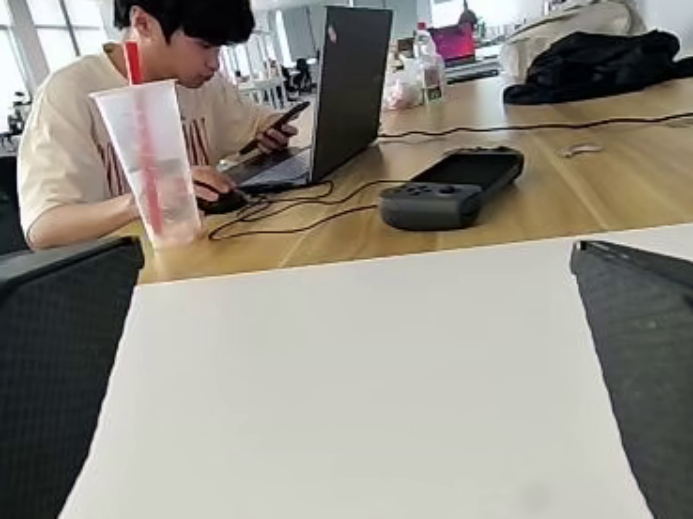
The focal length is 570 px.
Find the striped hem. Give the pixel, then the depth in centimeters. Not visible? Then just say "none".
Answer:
none
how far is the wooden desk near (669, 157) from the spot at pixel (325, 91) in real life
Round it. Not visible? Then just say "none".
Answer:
42 cm
